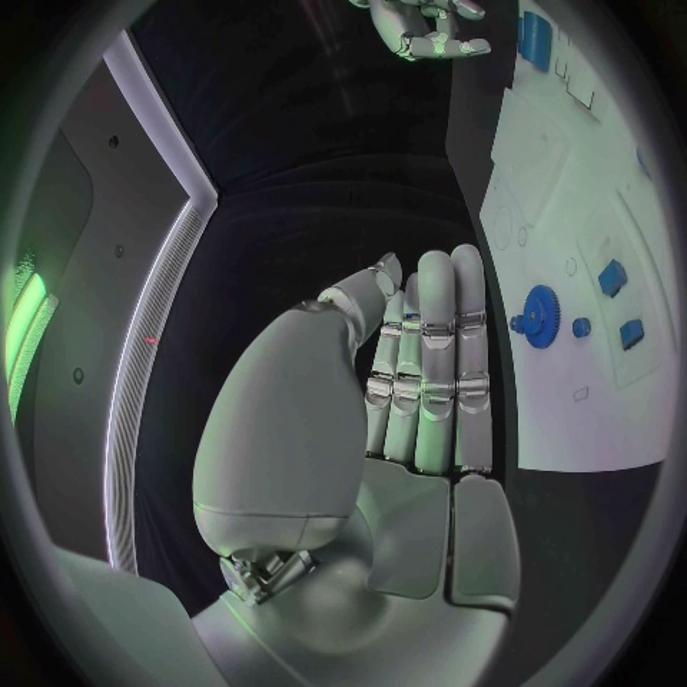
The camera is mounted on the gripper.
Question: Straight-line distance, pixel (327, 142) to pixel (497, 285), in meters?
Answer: approximately 0.992 meters

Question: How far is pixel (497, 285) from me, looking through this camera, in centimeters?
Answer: approximately 28.1 centimeters

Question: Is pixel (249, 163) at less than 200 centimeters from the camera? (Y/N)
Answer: Y

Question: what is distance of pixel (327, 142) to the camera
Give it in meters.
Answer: approximately 0.804 meters

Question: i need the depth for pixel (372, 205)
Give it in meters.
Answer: approximately 0.707 meters

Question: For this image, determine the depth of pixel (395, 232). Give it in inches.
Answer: approximately 25.5 inches

